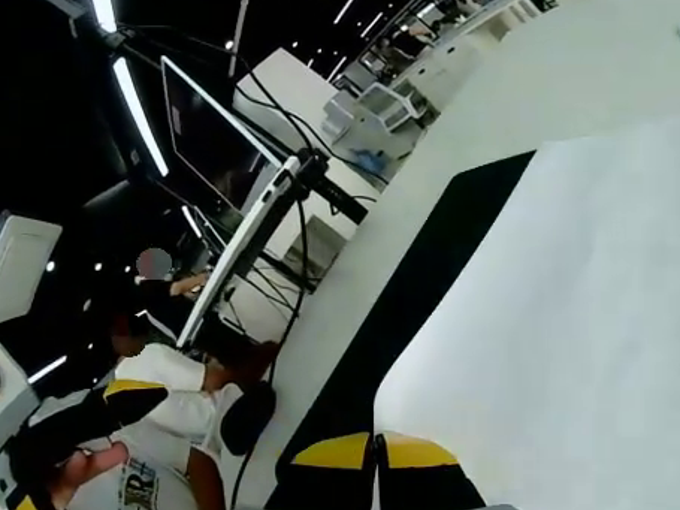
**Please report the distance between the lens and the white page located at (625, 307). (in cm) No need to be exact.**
Around 8 centimetres

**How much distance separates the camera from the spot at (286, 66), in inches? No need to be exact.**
Around 162 inches

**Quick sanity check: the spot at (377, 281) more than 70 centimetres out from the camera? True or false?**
False

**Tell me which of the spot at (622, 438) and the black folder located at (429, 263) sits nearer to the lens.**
The spot at (622, 438)

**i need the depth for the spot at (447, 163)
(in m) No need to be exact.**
Around 0.34 metres

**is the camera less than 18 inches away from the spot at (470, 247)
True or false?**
True

